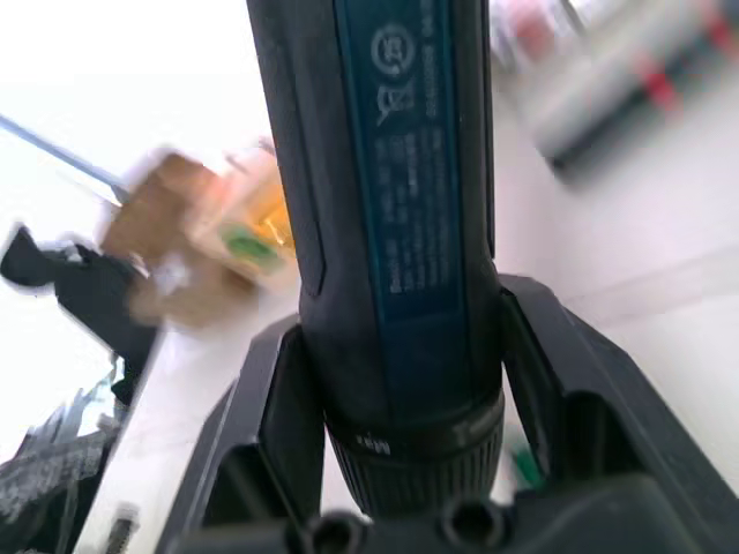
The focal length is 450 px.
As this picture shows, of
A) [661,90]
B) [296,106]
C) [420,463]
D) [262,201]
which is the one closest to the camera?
[296,106]

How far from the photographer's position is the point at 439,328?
0.070 metres

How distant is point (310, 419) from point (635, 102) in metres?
0.398

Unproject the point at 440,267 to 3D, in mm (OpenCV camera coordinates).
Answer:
(10, -1, 66)

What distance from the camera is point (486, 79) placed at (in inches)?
2.45

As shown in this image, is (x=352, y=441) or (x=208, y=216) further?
(x=208, y=216)

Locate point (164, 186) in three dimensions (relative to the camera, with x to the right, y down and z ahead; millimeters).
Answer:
(-301, -131, 661)

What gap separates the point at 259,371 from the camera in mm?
72

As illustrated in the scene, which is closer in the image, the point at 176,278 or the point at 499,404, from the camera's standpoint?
the point at 499,404

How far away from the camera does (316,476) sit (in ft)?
0.254

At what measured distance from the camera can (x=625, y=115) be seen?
360 millimetres

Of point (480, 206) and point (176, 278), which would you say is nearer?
point (480, 206)

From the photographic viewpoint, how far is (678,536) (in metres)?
0.041

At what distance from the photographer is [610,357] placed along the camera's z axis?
0.064 m

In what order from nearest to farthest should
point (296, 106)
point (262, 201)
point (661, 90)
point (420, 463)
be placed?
point (296, 106)
point (420, 463)
point (661, 90)
point (262, 201)

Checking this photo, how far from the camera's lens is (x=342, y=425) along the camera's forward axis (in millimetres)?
82

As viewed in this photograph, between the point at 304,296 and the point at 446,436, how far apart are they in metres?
0.035

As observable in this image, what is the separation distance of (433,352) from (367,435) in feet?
0.068

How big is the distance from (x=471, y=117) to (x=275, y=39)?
2.8 centimetres

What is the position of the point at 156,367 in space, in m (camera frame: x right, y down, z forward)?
(-0.304, 0.131, 0.642)

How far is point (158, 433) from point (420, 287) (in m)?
0.560

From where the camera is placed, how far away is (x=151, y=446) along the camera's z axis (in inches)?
20.47

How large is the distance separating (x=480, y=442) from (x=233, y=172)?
18.91 inches
